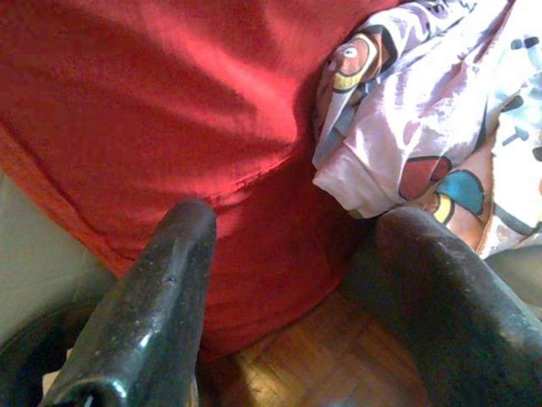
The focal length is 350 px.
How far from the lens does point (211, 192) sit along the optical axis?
0.310 meters

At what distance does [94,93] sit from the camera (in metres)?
0.168

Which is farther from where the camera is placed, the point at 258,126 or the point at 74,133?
the point at 258,126

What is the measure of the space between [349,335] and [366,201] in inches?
15.91

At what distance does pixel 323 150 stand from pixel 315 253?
24.1cm

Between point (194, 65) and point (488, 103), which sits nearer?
point (194, 65)

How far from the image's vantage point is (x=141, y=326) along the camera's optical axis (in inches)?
2.24

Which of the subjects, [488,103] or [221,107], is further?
[488,103]

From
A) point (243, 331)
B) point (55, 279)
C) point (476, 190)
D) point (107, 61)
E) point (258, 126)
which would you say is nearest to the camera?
point (107, 61)

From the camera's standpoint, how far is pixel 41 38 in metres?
0.136

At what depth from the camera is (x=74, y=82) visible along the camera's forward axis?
15.9 cm

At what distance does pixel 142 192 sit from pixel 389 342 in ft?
1.919

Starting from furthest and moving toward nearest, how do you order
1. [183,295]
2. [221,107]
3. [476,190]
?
[476,190] → [221,107] → [183,295]

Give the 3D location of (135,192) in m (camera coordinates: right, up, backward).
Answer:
(-0.100, 0.008, -0.254)

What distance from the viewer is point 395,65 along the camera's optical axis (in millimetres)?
355

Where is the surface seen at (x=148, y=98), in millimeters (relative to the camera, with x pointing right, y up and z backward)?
(-65, 56, -184)

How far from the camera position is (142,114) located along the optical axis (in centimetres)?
19.3

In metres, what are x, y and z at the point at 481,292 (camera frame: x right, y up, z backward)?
(0.039, -0.017, -0.062)

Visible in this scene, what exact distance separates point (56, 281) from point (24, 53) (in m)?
0.422

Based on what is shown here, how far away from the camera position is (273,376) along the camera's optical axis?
25.63 inches

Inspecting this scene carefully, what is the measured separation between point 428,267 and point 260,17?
0.167 meters

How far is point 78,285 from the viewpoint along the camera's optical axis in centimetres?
50.6

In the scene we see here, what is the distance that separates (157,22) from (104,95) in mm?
47
